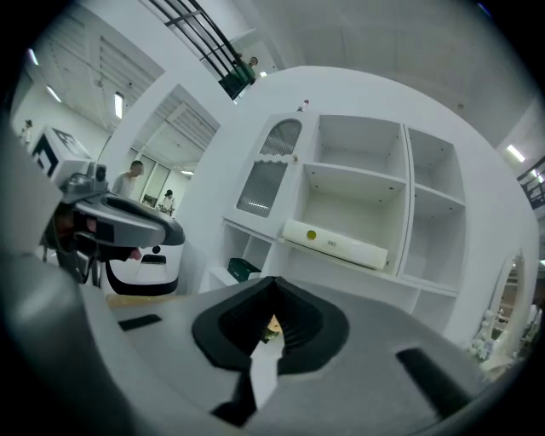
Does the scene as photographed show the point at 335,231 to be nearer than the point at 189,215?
Yes

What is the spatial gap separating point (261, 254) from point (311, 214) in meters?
0.36

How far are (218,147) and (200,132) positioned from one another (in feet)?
3.68

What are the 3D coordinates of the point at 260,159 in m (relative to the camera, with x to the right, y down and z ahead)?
(-0.065, -0.261, 0.583)

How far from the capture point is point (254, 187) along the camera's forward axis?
55.6 cm

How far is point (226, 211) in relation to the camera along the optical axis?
0.58m

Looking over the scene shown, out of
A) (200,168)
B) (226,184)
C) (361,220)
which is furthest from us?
(200,168)

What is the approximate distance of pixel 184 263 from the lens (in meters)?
1.03

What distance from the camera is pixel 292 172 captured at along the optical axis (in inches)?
19.28

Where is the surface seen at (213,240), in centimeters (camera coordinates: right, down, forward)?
(-46.9, 20.4, 93.3)

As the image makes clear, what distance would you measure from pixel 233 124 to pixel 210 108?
46.7cm

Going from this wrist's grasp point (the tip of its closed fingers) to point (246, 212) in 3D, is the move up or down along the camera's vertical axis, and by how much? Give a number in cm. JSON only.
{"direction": "up", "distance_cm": 6.1}

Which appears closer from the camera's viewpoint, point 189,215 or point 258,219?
point 258,219

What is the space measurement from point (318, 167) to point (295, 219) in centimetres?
24.4

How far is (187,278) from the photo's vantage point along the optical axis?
963mm

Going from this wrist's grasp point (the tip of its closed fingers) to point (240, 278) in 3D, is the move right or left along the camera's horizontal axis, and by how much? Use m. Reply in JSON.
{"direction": "left", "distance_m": 0.139}

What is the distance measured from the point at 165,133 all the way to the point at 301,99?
3.15 meters

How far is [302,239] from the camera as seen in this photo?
1.247ft

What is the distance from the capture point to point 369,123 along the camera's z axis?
1.459 feet

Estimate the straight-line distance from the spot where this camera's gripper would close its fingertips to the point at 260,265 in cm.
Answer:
63.1

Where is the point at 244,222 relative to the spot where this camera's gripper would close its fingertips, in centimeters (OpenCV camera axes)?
(-11.1, -1.9, 40.8)

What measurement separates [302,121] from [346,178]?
35.9 cm

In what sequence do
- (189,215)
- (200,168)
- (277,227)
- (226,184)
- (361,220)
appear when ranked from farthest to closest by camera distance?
1. (200,168)
2. (189,215)
3. (226,184)
4. (361,220)
5. (277,227)

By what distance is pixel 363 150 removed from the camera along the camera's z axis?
0.61m

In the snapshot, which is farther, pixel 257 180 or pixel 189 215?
pixel 189 215

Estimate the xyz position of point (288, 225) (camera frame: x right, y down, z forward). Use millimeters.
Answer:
(46, 35, 403)

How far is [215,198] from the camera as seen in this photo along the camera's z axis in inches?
41.75
